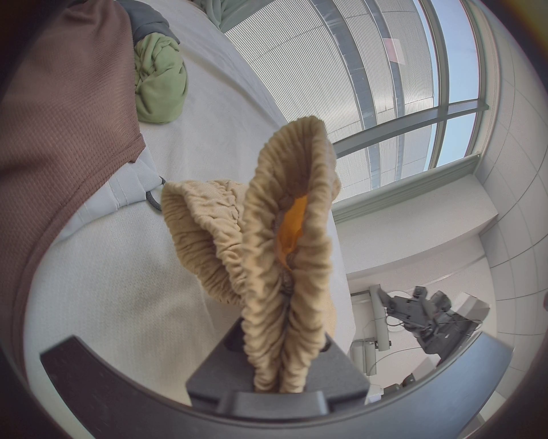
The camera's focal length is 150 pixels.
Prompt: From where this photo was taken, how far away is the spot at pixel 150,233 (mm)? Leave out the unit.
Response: 95

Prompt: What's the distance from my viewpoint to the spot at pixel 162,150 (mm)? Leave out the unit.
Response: 118

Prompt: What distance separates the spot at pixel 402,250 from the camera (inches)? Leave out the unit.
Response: 59.9

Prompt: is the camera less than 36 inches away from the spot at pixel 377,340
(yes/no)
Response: No

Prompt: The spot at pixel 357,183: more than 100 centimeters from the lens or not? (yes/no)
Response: Yes

